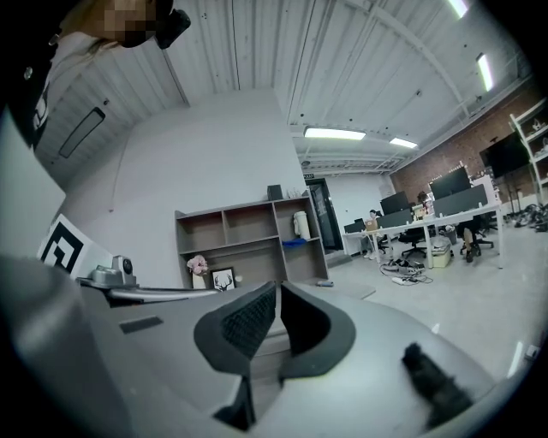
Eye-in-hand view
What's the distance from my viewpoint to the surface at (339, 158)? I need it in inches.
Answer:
118.1 in, roughly.
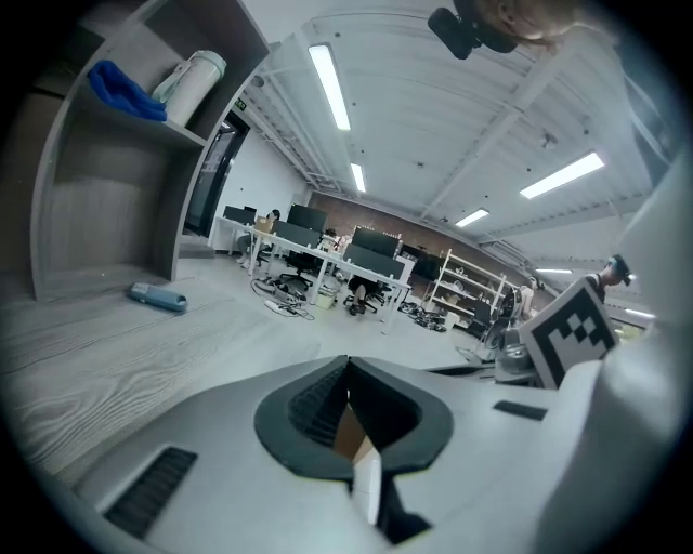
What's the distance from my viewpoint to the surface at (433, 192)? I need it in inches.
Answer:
123.0 in, roughly.
